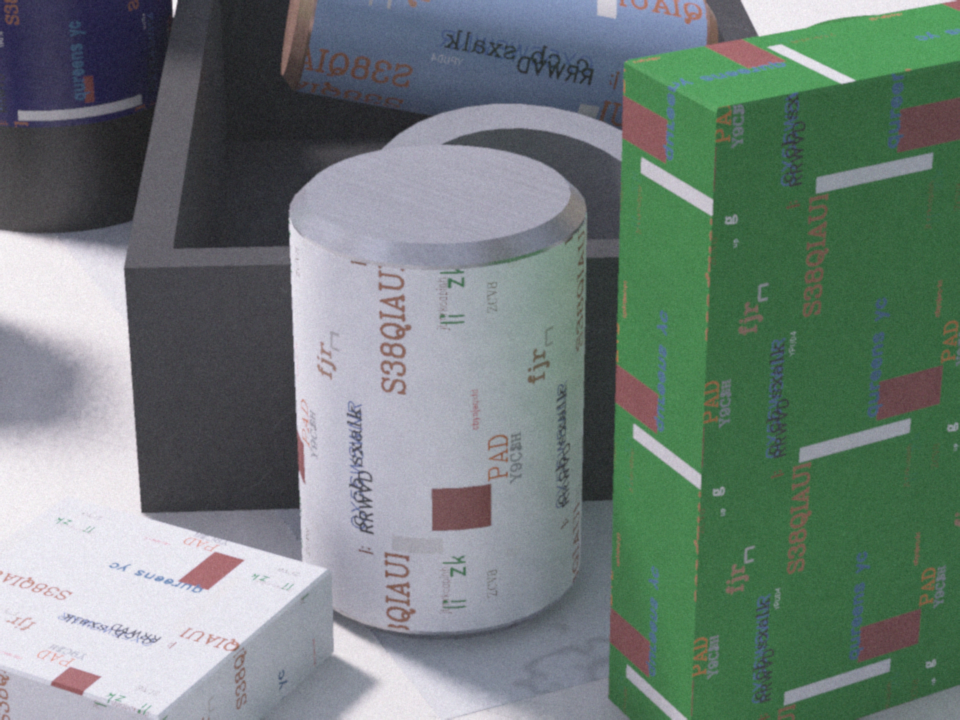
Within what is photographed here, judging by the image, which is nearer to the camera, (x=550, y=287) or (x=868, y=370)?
(x=868, y=370)

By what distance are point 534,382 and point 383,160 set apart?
7.4 cm

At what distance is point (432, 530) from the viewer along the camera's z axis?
60.4 cm

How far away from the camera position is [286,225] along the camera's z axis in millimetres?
865

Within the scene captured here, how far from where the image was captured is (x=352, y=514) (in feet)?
2.003

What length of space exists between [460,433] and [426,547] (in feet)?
0.108

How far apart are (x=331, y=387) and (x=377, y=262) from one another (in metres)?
0.040

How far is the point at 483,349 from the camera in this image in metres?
0.585

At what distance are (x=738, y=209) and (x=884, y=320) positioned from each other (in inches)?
2.11

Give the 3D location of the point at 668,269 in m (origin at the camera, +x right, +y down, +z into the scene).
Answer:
(0.041, -0.020, 0.529)

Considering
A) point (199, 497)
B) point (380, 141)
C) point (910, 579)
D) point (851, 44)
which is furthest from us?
point (380, 141)

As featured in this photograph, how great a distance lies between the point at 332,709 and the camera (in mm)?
595

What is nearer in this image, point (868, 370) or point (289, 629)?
point (868, 370)

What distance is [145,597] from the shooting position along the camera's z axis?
0.594 m

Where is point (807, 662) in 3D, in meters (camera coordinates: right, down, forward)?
(0.077, 0.071, 0.574)

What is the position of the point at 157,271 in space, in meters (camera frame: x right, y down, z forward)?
(-0.086, -0.024, 0.652)

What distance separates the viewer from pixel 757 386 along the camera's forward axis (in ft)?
1.747

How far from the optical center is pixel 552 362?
0.599 m

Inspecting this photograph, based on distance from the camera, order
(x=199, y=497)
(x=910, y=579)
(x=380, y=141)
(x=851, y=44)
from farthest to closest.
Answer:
(x=380, y=141)
(x=199, y=497)
(x=910, y=579)
(x=851, y=44)

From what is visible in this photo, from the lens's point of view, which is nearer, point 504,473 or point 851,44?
point 851,44

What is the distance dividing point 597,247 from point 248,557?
0.131 metres

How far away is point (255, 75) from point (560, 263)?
0.366m

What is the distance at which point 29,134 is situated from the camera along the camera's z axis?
85.0cm
